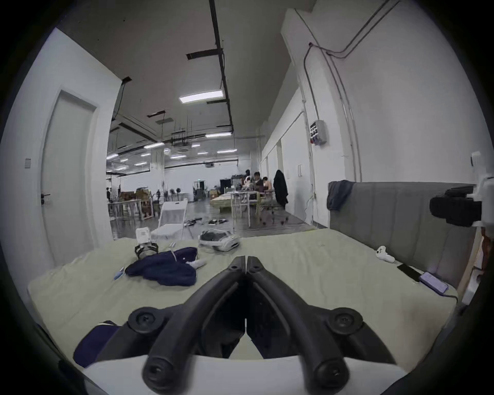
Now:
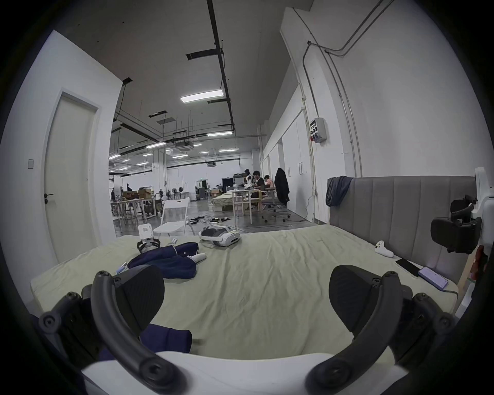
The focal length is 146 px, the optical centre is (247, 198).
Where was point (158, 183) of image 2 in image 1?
[155, 183]
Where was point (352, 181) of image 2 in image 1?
[354, 185]
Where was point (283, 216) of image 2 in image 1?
[281, 218]
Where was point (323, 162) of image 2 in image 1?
[322, 165]
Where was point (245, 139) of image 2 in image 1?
[244, 140]
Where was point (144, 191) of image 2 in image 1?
[141, 192]
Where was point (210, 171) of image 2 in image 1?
[208, 172]
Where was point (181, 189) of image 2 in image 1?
[178, 190]
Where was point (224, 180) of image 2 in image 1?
[222, 181]
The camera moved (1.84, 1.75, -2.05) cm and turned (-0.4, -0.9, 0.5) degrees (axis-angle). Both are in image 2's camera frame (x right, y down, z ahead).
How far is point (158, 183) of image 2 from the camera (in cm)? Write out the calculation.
In image 1: (155, 183)
Lens distortion: too large to triangulate
Estimated depth ≈ 587.1 cm
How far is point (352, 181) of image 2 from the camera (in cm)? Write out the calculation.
In image 1: (354, 185)
Lens distortion: too large to triangulate
Estimated depth ≈ 80.4 cm
